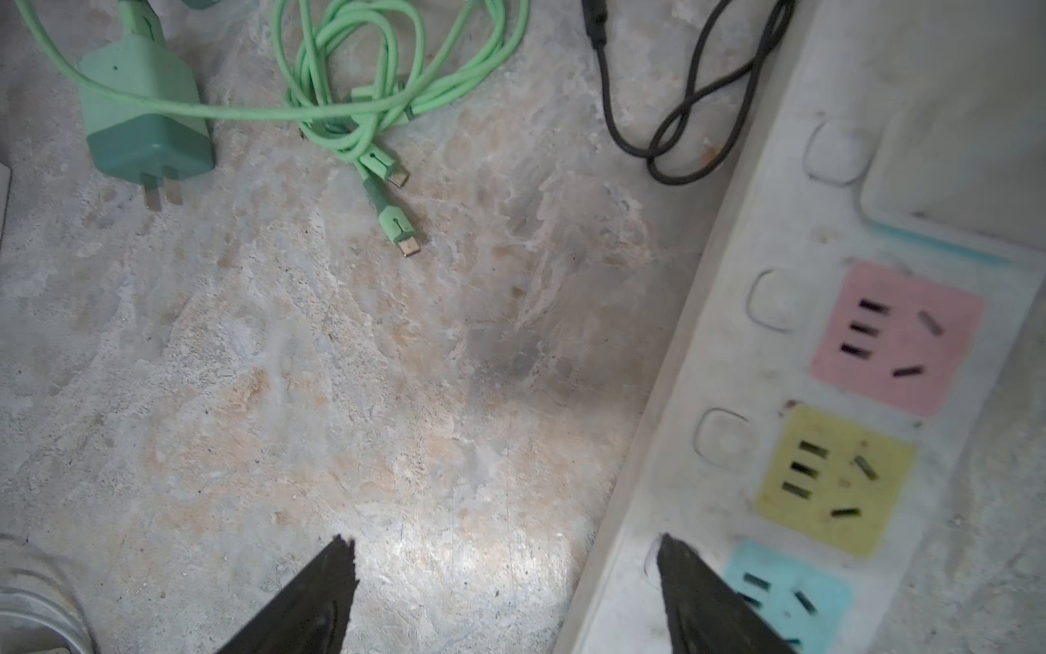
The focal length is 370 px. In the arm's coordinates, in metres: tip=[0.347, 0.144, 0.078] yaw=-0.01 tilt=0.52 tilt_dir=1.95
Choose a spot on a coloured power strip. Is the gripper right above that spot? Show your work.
Coloured power strip: pixel (736, 374)
Where the gripper would land: (531, 479)
Gap right in the image ≈ 0.069 m
Gap up in the image ≈ 0.045 m
Image right, in the arm's axes = (cos(yaw), sin(yaw)) = (cos(-0.01), sin(-0.01)) = (1.000, -0.010)
Image up, in the arm's axes = (-sin(yaw), cos(yaw)) = (0.010, 1.000)
Move = gap right × image right + gap up × image up = 0.069 × (1.000, -0.010) + 0.045 × (0.010, 1.000) = (0.069, 0.044) m
Goal = tip + move = (0.347, 0.144) + (0.069, 0.044) = (0.416, 0.188) m
Distance to move = √(0.069² + 0.044²) = 0.082 m
Lined up (within 0.02 m)? 0.082 ≥ 0.02, so no
